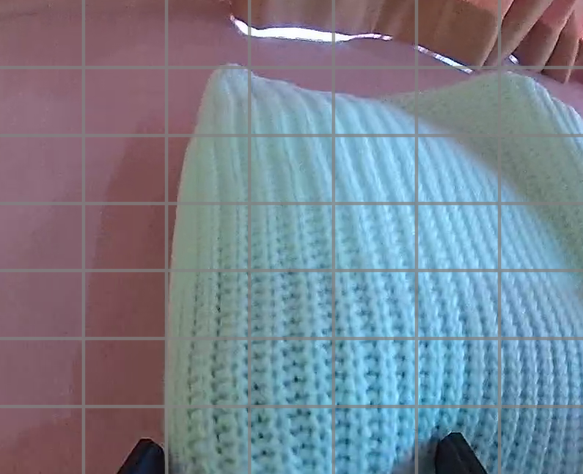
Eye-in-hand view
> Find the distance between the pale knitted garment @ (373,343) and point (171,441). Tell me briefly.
About 5.7 centimetres apart.
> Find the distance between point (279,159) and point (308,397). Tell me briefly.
8.1 centimetres or so.
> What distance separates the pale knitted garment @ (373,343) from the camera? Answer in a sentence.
The camera is 10.9 centimetres from the pale knitted garment @ (373,343).
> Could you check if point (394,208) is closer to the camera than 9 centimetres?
No
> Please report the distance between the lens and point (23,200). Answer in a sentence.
The camera is 19.2 centimetres from point (23,200).
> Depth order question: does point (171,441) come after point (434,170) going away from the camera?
No
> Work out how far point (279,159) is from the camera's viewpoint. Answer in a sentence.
I'd estimate 15.0 centimetres.
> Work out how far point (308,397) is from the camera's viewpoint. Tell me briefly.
About 10.1 centimetres.
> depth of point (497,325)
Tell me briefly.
Depth: 12.3 centimetres.
